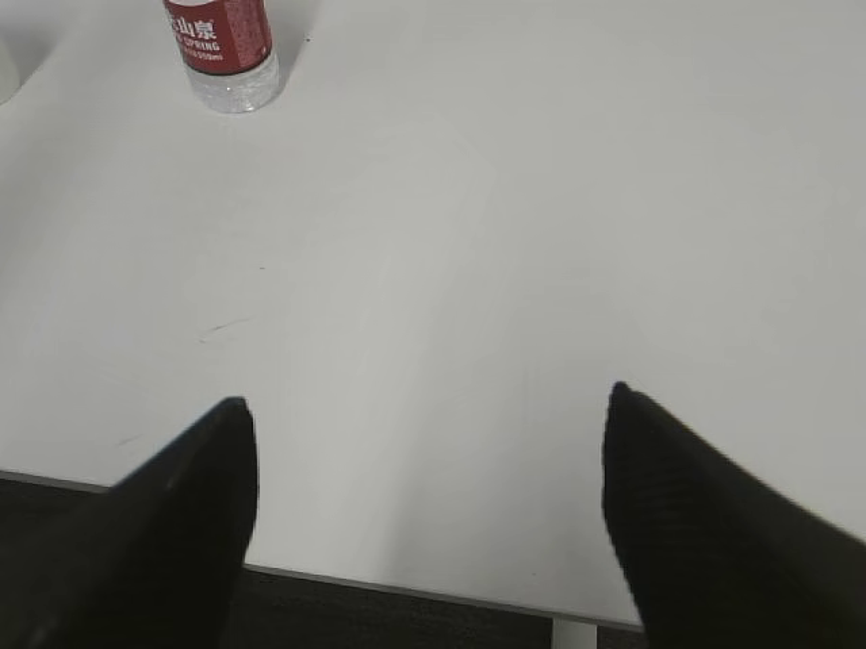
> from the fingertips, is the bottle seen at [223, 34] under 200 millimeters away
no
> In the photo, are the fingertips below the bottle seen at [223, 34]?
yes
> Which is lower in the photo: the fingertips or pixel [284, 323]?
the fingertips
